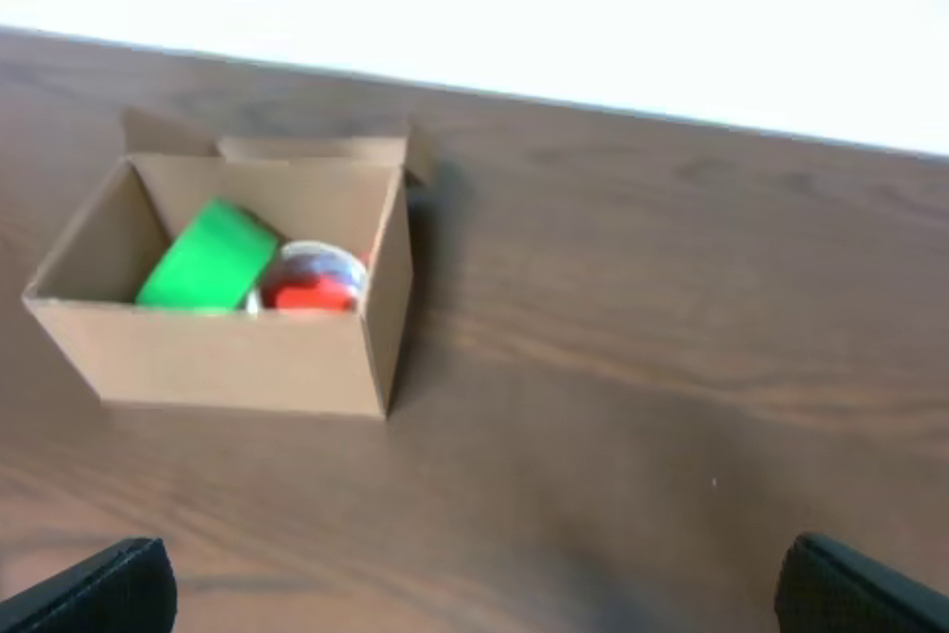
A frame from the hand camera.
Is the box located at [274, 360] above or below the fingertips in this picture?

above

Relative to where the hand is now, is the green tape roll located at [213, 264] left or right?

left

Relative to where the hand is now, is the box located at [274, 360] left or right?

left

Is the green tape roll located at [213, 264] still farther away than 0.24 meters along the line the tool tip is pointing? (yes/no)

yes

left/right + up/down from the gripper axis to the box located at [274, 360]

0.114 meters left and 0.084 meters down

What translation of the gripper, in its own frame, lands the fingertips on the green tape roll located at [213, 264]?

0.166 meters left, 0.046 meters down and 0.316 meters forward

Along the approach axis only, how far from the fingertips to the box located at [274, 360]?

0.254 meters

